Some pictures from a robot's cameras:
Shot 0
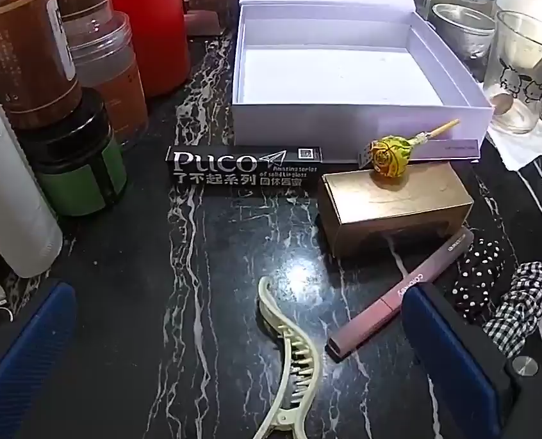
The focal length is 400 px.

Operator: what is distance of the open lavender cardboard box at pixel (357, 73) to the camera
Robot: 16.2 in.
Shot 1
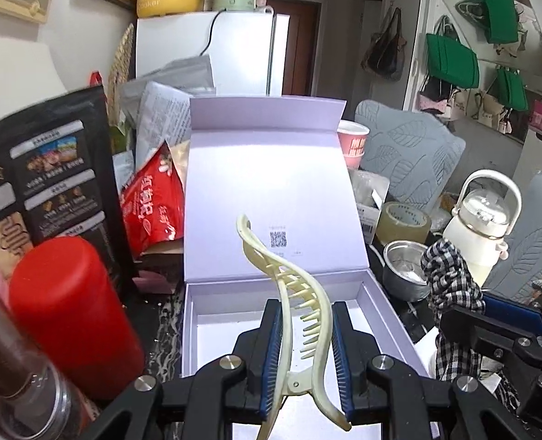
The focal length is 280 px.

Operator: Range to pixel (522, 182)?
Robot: 45.1 in.
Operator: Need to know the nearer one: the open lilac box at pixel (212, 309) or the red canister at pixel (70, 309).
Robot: The red canister.
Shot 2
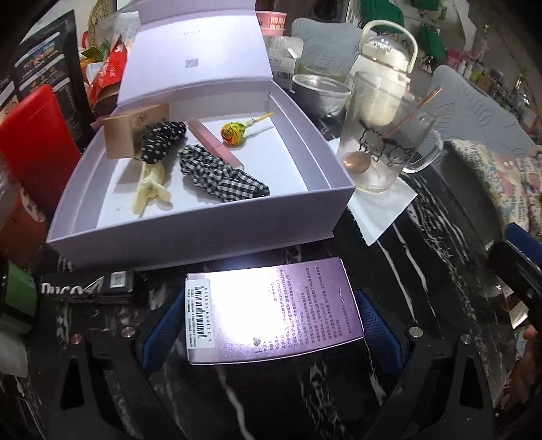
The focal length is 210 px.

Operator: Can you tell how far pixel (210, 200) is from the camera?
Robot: 6.9 in.
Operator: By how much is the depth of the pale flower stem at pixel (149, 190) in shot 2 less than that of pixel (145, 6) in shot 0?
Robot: 5.6 in.
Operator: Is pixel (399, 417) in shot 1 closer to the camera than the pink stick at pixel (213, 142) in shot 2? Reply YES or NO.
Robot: YES.
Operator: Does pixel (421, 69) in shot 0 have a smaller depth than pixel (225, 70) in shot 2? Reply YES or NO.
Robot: NO.
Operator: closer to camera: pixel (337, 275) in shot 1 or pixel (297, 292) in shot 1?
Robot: Pixel (297, 292) in shot 1.
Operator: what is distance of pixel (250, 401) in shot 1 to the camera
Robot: 2.6 in.
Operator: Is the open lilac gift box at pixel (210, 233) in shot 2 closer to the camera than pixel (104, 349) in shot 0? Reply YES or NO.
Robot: YES.
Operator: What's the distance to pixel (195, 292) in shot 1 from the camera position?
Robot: 12.0 in.
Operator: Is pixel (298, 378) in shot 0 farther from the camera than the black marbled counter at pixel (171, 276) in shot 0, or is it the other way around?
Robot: The black marbled counter at pixel (171, 276) in shot 0.
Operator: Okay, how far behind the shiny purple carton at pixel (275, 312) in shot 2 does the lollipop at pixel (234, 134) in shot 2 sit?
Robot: 4.3 in.
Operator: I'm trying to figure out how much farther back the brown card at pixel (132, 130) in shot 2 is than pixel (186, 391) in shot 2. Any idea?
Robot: 1.9 in.
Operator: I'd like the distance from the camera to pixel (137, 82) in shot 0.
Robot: 12.1 in.
